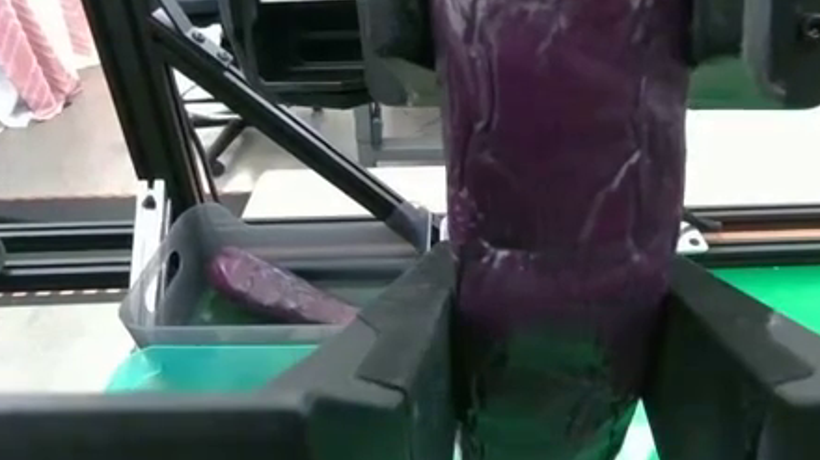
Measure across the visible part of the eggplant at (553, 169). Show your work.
Physical size ≈ 3.2 cm
Edges: (448, 169), (684, 169)
Size in the image = 684 − 448 = 236 px
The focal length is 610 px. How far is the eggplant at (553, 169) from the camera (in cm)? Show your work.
Distance from the camera = focal length × physical size ÷ size in the image = 610 × 3.2 ÷ 236 = 8.3 cm
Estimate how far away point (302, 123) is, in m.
0.470
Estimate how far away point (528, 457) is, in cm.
9.5
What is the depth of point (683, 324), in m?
0.078
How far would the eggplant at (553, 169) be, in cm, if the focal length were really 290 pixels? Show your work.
Distance from the camera = focal length × physical size ÷ size in the image = 290 × 3.2 ÷ 236 = 3.9 cm
